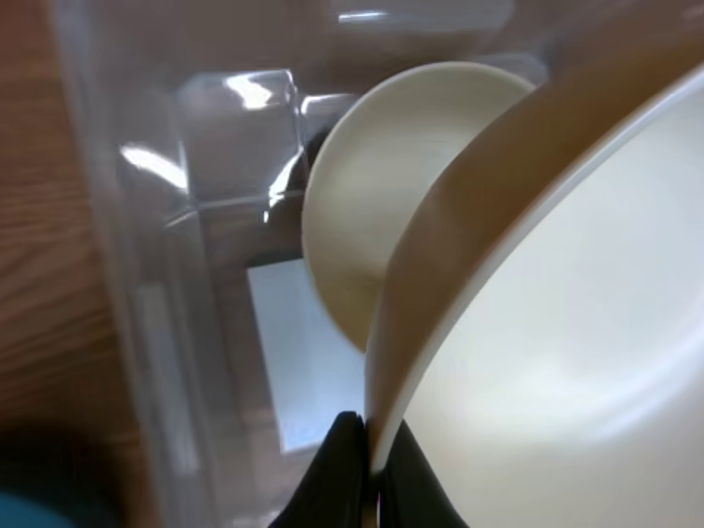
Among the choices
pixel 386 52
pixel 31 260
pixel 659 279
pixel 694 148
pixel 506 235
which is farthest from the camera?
pixel 31 260

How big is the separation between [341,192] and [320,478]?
23.2 centimetres

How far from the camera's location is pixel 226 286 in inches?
11.97

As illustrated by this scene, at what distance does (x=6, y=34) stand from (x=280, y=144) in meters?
0.16

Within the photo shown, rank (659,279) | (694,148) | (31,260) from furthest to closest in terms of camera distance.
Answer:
(31,260) → (659,279) → (694,148)

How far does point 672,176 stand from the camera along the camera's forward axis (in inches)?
4.87

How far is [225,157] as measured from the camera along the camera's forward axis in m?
0.30

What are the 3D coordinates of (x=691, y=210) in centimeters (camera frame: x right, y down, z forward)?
(9.6, -1.5, 12.9)

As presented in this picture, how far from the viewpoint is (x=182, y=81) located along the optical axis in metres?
0.29

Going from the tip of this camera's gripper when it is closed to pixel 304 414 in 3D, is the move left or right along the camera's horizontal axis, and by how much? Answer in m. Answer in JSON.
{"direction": "left", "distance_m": 0.036}

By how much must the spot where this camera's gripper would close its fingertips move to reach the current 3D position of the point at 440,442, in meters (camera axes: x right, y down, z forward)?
(0.022, 0.019, 0.044)

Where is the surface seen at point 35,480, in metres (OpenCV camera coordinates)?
(-0.182, 0.125, 0.281)

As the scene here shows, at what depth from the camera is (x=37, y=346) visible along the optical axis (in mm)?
287

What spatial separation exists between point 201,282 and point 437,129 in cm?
17.1

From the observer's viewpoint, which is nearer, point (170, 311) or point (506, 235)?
point (506, 235)

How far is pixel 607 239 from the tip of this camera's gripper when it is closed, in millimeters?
90

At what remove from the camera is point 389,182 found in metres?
0.29

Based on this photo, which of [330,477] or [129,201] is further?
[129,201]

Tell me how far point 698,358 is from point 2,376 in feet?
1.14

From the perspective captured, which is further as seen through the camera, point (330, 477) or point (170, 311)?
point (170, 311)

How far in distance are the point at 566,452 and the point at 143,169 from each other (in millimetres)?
265

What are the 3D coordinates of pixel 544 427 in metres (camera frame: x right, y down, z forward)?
(0.063, 0.053, 0.151)

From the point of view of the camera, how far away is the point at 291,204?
307 millimetres

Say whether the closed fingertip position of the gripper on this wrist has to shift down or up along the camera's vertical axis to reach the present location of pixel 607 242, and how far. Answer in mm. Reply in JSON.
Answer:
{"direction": "up", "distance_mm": 40}

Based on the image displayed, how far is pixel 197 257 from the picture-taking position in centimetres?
29.9

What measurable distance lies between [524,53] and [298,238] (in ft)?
0.63

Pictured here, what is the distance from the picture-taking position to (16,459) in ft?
0.95
